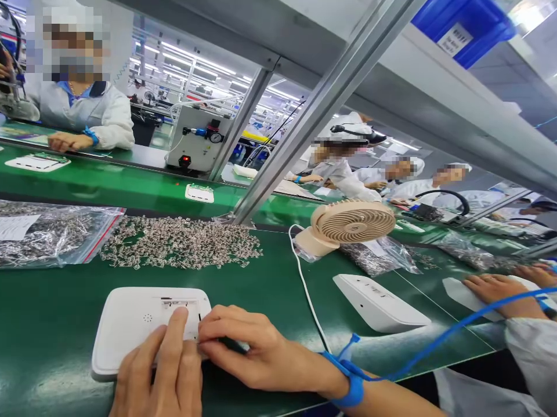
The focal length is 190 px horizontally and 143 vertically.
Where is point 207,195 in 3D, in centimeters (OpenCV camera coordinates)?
(-22.1, -5.9, 56.0)

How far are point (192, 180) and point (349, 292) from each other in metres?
0.650

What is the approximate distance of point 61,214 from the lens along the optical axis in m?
0.216

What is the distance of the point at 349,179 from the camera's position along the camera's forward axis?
4.952 ft

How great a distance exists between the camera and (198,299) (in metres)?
0.223

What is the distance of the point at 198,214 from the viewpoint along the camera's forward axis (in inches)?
31.28

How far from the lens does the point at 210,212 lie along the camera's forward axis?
80.6 cm

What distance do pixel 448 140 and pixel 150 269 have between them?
1.277 metres

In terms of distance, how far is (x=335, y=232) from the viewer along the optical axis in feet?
1.581

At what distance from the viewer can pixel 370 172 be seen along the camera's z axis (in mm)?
2081

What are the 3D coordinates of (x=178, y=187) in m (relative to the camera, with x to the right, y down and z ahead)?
(-0.406, -0.119, 0.691)

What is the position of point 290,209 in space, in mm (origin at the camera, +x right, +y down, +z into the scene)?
(73, 5, 1575)

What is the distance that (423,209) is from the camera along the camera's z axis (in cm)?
195.6

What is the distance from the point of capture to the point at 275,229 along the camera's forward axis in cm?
57.5
